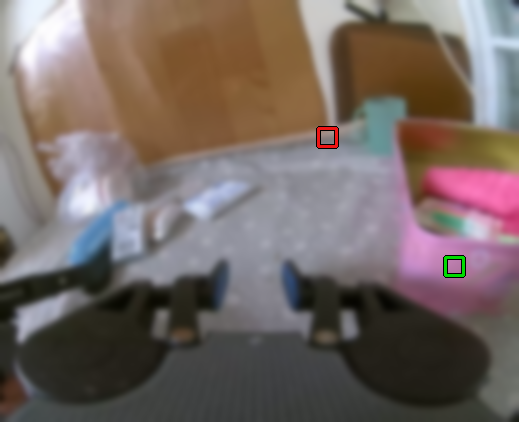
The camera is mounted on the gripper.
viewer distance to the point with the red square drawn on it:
40.7cm.
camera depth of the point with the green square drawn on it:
9.8cm.
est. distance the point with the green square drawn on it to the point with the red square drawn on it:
34.8cm.
